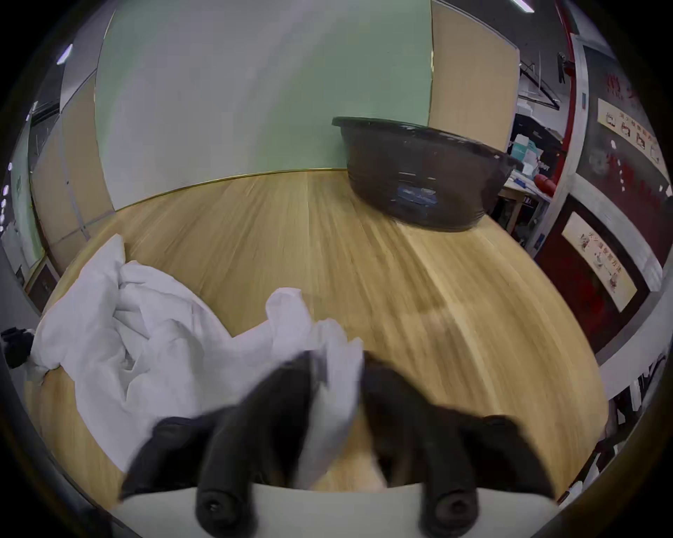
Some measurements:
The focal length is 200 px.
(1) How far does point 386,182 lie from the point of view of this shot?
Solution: About 271 millimetres from the camera.
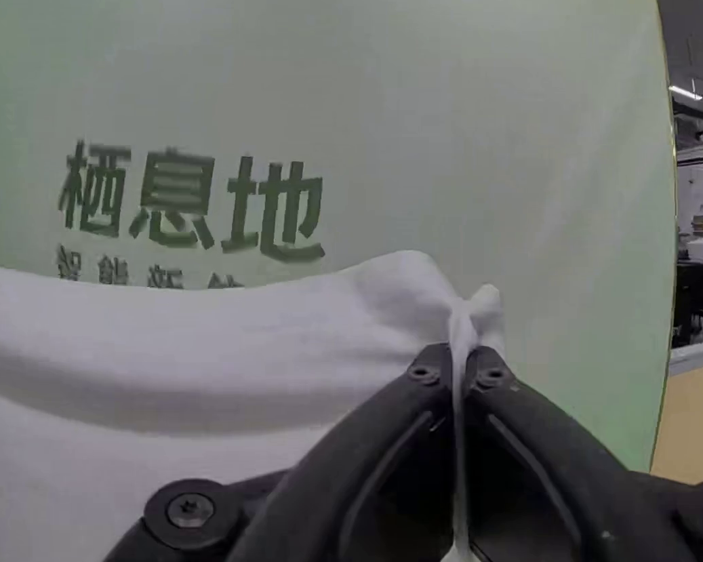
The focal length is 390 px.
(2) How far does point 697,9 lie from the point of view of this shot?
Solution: About 2905 millimetres from the camera.
